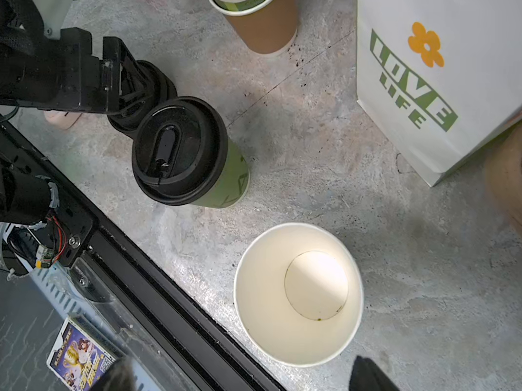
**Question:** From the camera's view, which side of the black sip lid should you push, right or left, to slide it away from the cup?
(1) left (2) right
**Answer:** 2

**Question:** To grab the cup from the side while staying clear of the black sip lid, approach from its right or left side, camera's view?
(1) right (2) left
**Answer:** 1

